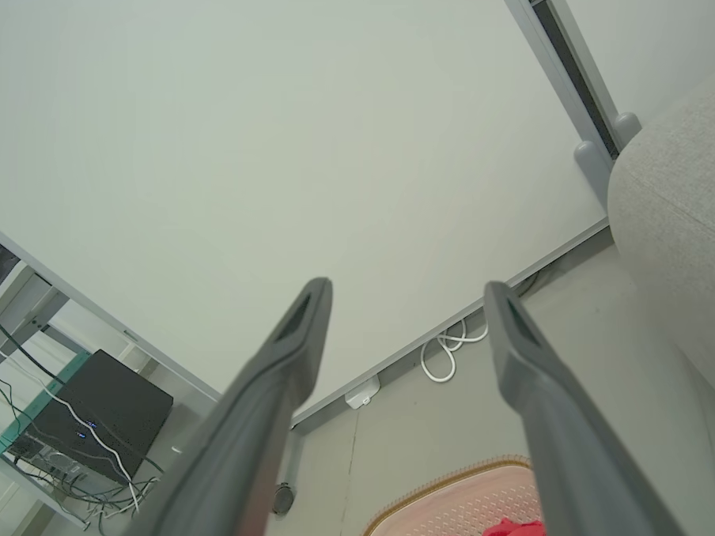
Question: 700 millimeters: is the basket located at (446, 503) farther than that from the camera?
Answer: Nope

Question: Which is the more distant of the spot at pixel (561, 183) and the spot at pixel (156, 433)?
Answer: The spot at pixel (156, 433)

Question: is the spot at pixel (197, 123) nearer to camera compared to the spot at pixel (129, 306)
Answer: Yep

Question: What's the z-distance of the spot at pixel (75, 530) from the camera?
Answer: Roughly 1817 millimeters

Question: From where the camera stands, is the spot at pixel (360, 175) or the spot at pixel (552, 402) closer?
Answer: The spot at pixel (552, 402)

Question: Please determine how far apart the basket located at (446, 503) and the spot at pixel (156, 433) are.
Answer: Roughly 2014 millimeters

